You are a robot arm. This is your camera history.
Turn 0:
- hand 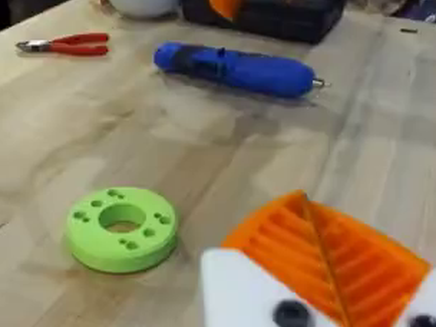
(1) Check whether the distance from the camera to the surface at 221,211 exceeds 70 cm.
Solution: nope
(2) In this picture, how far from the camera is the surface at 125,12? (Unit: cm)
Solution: The picture puts the surface at 125,12 at a depth of 86.2 cm.
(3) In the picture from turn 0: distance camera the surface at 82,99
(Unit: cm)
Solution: Seen from the camera, the surface at 82,99 lies at a depth of 62.7 cm.
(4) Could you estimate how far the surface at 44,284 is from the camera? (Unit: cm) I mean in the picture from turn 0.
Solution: The distance between the lens and the surface at 44,284 is 37.5 cm.
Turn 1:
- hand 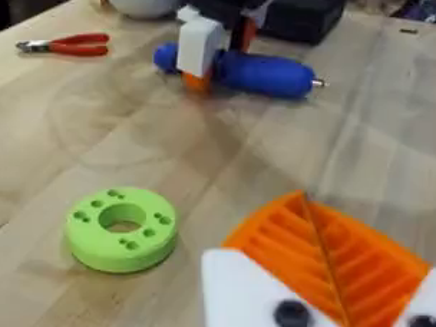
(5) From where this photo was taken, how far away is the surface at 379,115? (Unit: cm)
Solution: The surface at 379,115 lies at roughly 62.8 cm from the camera.
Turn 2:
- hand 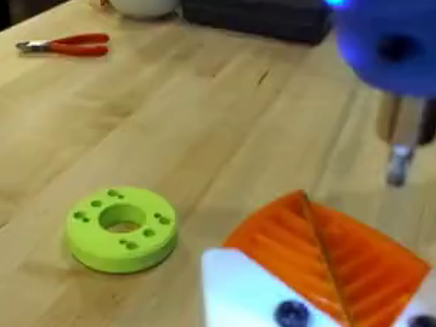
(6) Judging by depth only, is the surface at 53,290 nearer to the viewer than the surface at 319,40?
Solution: yep
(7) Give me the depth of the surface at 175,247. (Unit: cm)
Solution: The depth of the surface at 175,247 is 41.7 cm.
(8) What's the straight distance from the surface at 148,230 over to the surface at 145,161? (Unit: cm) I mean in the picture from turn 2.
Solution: The surface at 145,161 lies at a distance from the surface at 148,230 of about 13.0 cm.
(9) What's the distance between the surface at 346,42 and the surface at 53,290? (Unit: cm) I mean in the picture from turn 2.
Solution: The Euclidean distance from the surface at 346,42 to the surface at 53,290 measures 33.3 cm.
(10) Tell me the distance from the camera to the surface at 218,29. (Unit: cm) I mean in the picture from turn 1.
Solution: The distance from the camera to the surface at 218,29 is 59.8 cm.
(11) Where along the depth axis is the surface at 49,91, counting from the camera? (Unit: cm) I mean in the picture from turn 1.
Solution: The camera's distance to the surface at 49,91 comes out to 64.2 cm.
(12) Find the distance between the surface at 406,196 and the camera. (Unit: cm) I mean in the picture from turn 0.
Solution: The surface at 406,196 has a depth from the camera of 49.5 cm.
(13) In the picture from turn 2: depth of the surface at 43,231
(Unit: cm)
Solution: The surface at 43,231 is at a depth of 42.3 cm.
